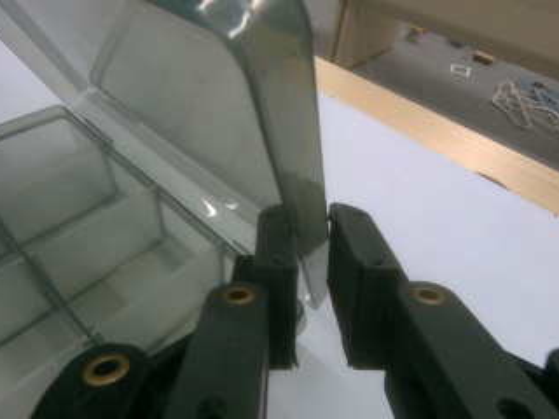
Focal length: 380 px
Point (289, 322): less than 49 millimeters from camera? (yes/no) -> No
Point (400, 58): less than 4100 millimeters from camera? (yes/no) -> Yes
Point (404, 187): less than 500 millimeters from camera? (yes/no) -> Yes
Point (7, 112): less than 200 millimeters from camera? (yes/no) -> No
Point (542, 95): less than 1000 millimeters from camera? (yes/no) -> No
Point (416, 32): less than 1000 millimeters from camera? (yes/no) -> No
